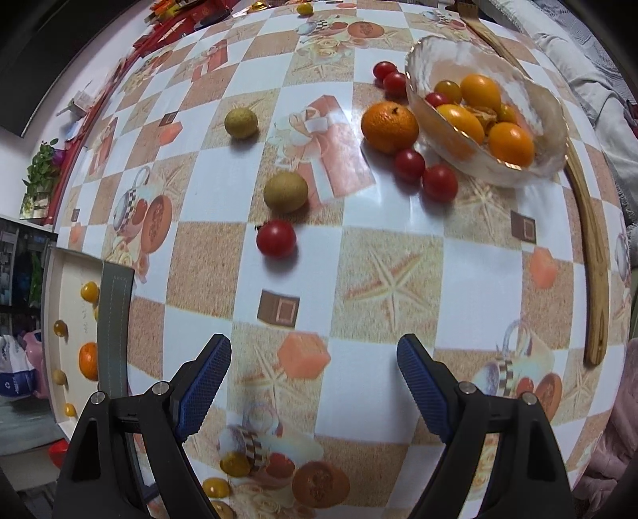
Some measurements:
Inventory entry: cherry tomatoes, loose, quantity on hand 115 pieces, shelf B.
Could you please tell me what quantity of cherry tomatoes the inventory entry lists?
The entry lists 115 pieces of cherry tomatoes.
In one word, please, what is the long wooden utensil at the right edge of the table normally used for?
Cooking
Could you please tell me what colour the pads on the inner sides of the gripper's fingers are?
The pads are dark blue.
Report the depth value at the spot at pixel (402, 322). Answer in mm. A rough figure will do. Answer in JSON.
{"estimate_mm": 133}
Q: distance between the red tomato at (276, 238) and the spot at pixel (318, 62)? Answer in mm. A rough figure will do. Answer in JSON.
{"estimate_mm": 185}
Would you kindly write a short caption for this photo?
A robot gripper reaches over a table with a patterned cloth, where fruit and small tomatoes are scattered around a glass bowl.
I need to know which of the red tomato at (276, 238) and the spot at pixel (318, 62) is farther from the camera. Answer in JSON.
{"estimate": "spot at pixel (318, 62)"}
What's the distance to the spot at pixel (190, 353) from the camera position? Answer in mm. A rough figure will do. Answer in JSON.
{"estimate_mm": 158}
